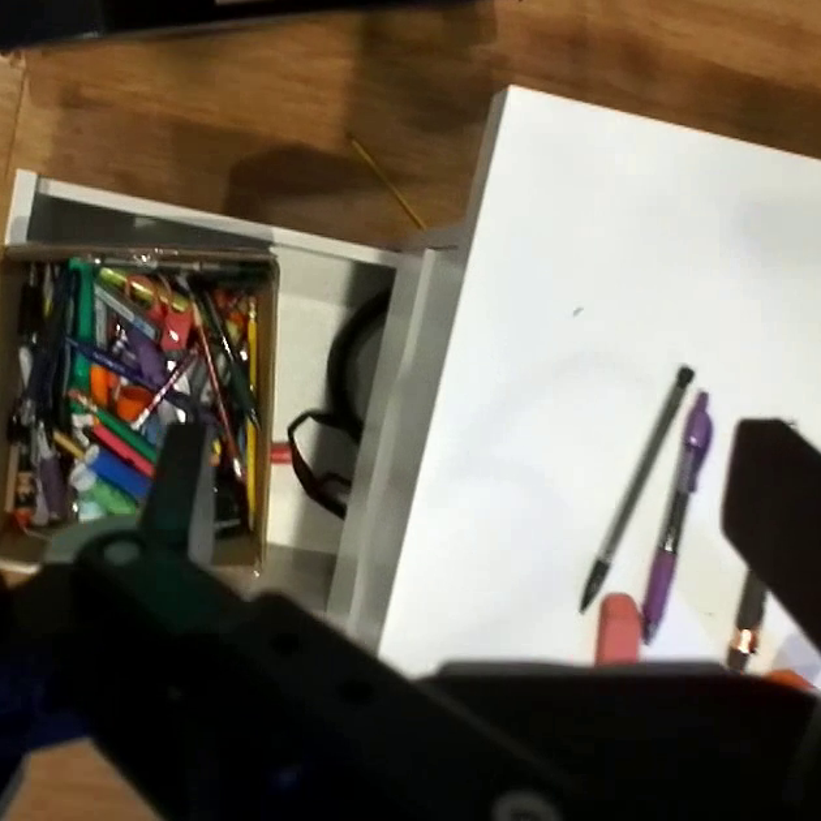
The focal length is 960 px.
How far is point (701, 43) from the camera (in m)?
1.247
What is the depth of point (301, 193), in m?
1.236
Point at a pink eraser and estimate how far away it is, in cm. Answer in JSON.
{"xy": [618, 628], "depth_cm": 52.3}
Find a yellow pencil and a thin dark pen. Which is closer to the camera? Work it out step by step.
Yellow pencil: at (252, 405), depth ≈ 74.5 cm
Thin dark pen: at (636, 488), depth ≈ 52.4 cm
Comparison: 52.4 < 74.5
Closer to the camera: thin dark pen
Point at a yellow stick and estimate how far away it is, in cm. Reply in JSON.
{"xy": [386, 181], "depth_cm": 124.1}
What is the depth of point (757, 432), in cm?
15.1
